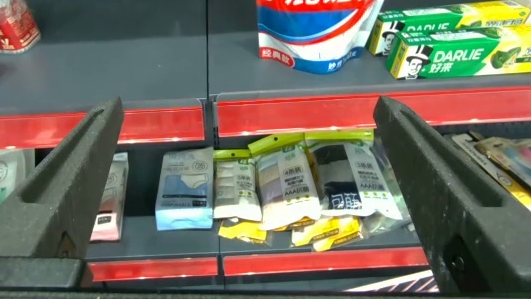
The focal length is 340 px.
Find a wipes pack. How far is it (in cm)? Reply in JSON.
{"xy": [184, 197], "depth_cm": 71.2}
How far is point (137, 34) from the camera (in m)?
0.487
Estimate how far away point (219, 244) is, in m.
0.683
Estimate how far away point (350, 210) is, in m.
0.624
